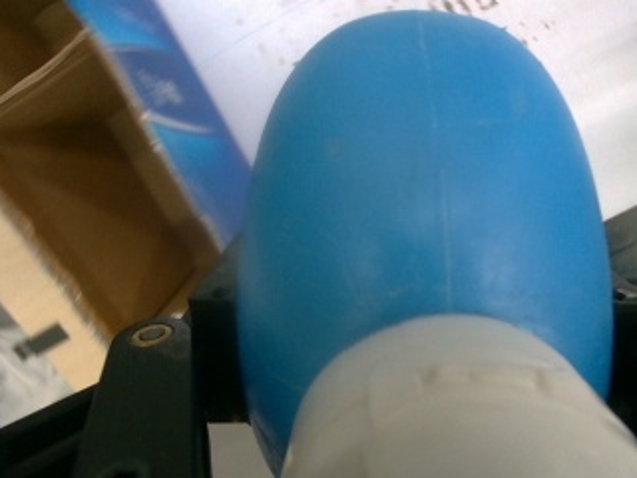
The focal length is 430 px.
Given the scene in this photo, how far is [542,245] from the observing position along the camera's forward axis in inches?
2.83

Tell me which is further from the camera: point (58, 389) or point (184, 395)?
point (58, 389)

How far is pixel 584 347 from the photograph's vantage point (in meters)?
0.073

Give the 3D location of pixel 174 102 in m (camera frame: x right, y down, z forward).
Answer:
(-0.094, -0.090, 0.292)

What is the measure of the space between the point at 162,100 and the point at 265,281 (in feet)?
0.758

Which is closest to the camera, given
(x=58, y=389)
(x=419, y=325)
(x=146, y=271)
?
(x=419, y=325)

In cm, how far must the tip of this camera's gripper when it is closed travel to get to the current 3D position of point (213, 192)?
19.9

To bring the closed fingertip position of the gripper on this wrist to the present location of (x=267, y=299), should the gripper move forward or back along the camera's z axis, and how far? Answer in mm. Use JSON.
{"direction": "back", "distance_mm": 32}

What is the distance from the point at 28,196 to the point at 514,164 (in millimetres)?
287

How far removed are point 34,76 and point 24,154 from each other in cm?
7.0

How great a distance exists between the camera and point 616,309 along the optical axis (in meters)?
0.082

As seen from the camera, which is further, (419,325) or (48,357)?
(48,357)

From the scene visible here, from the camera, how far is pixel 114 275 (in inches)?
12.06

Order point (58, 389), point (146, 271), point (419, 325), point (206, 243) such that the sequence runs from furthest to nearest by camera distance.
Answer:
point (58, 389) > point (206, 243) > point (146, 271) > point (419, 325)

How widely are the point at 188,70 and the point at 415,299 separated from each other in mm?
342

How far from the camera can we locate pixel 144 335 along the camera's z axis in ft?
0.277

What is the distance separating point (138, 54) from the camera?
27.1 cm

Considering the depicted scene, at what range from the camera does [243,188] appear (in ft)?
1.163

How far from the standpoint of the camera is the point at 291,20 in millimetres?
364

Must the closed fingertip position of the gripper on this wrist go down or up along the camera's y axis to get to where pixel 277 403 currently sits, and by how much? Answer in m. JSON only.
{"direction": "down", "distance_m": 0.022}

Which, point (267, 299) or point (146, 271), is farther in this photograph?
point (146, 271)

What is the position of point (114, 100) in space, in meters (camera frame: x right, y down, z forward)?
(-0.163, -0.111, 0.361)

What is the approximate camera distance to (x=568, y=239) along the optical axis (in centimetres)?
7.4

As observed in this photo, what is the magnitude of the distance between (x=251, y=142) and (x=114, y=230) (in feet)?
0.445

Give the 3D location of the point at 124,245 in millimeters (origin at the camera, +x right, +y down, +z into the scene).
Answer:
(-144, 5, 335)

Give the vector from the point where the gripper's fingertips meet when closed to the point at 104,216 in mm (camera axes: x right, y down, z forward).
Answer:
(-176, -25, 220)

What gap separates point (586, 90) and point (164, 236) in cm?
39.7
